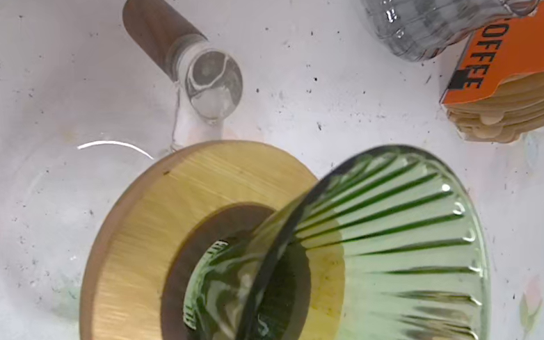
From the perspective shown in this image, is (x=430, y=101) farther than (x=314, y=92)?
Yes

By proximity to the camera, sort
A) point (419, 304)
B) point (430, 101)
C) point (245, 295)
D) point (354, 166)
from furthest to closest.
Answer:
point (430, 101) > point (419, 304) > point (354, 166) > point (245, 295)

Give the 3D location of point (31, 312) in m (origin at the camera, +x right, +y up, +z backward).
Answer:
(-0.120, -0.067, -0.226)

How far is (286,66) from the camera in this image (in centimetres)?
31.9

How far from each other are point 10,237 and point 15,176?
27mm

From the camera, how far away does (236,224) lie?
0.151m

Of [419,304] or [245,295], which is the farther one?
[419,304]

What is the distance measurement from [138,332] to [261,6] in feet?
0.738

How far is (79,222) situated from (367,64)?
0.781 ft

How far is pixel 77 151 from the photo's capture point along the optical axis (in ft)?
0.779

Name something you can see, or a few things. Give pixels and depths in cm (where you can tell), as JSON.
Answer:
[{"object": "round wooden ring", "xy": [140, 297]}, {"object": "tan paper coffee filters", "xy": [532, 96], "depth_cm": 40.6}, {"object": "green ribbed glass dripper", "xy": [365, 320]}]

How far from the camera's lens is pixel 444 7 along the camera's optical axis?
32.1 centimetres

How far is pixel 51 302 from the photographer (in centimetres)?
23.1

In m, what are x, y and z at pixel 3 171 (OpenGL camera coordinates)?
(-0.127, -0.001, -0.217)

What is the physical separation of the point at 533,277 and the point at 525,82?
10.71 inches

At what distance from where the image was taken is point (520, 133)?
0.427 metres

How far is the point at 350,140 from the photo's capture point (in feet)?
1.181

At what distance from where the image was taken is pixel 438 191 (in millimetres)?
127
